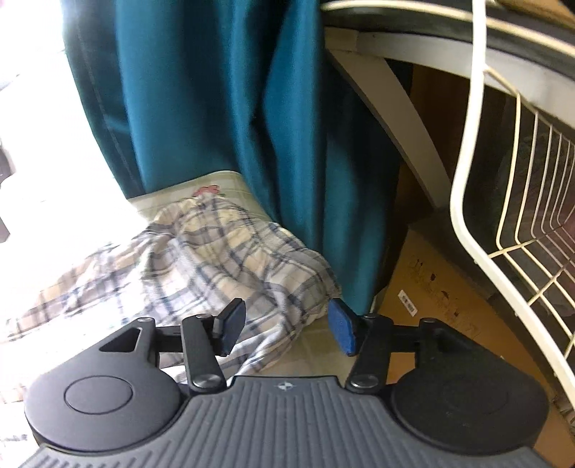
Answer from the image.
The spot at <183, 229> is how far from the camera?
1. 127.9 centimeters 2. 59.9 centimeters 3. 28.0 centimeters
3. 28.0 centimeters
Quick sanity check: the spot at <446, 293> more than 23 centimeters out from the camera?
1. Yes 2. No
1. Yes
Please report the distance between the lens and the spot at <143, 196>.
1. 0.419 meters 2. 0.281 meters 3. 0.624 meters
1. 0.419 meters
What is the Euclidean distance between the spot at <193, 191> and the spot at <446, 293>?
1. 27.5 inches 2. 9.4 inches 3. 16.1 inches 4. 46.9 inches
3. 16.1 inches
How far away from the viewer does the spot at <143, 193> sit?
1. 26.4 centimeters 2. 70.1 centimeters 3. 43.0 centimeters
3. 43.0 centimeters
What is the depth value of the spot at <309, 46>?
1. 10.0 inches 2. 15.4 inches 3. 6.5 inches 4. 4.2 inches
3. 6.5 inches
